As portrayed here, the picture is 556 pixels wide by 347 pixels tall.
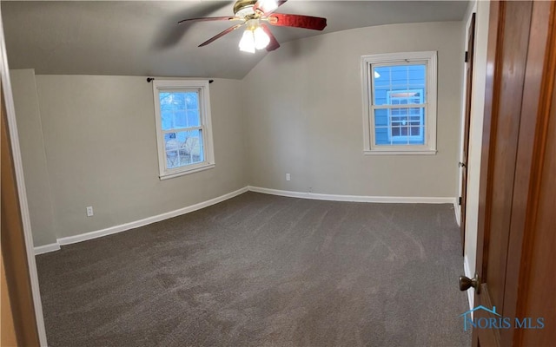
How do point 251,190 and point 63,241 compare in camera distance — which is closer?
point 63,241

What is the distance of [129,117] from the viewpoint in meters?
4.80

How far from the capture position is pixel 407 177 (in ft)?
17.9

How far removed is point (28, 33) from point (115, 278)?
235 centimetres

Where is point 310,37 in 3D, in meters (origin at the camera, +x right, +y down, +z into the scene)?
(0.48, -2.01, 5.60)

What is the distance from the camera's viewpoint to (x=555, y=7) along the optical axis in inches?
23.2

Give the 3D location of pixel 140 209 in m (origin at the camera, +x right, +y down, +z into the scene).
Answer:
(-1.84, 0.48, 5.04)

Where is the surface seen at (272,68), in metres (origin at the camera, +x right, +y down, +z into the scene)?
(-0.09, -1.68, 6.06)

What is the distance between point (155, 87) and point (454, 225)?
416cm

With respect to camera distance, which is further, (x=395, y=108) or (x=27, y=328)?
(x=395, y=108)

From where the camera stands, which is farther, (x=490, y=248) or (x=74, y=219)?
(x=74, y=219)

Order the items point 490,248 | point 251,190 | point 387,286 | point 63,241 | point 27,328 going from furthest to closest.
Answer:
1. point 251,190
2. point 63,241
3. point 387,286
4. point 490,248
5. point 27,328

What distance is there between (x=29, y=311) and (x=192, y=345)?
1.80 m

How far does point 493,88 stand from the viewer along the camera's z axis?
0.98 meters

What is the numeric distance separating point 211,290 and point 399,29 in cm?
412

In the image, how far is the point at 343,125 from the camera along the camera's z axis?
5.62 meters

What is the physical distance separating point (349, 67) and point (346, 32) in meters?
0.48

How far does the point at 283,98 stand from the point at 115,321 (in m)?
4.17

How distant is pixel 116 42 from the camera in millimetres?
4016

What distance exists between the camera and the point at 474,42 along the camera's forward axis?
9.62ft

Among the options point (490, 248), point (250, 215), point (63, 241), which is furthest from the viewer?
point (250, 215)

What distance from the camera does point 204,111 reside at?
5844 millimetres

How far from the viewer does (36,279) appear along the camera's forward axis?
914 millimetres
